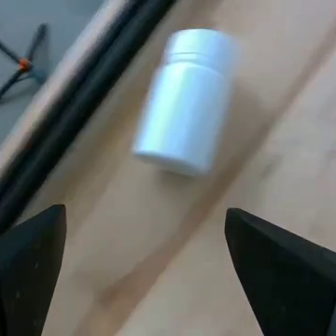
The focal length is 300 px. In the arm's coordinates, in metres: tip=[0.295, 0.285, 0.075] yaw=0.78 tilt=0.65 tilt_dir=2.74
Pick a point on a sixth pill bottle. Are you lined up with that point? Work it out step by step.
Sixth pill bottle: pixel (184, 101)
Going straight down, the gripper lands at: (175, 232)
Gap right in the picture ≈ 0.012 m
Gap up in the picture ≈ 0.061 m
Picture right, in the arm's axes = (cos(yaw), sin(yaw)) = (cos(0.78), sin(0.78)) = (0.711, 0.703)
Picture up, in the arm's axes = (-sin(yaw), cos(yaw)) = (-0.703, 0.711)
Move = gap right × picture right + gap up × picture up = 0.012 × (0.711, 0.703) + 0.061 × (-0.703, 0.711) = (-0.034, 0.052) m
Goal = tip + move = (0.295, 0.285) + (-0.034, 0.052) = (0.261, 0.337) m
Distance to move = √((-0.034)² + 0.052²) = 0.062 m
Lined up (within 0.02 m)? 0.062 ≥ 0.02, so no
